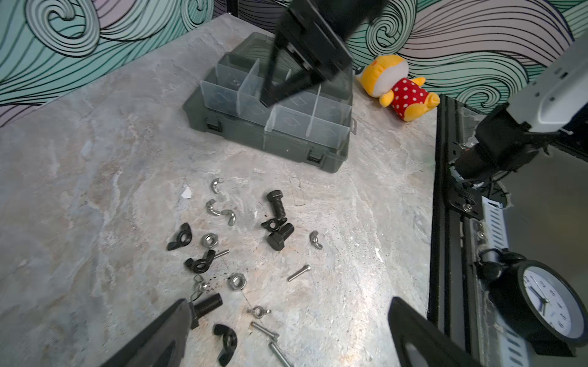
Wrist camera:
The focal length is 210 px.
Relative to the gripper, which way, left or right in the camera view, is the silver nut at (237, 280)'s sideways misalignment? left
Compared with the thin silver screw at (274, 348), does the silver nut at (237, 280) have more room between it and the photo's bottom edge? yes
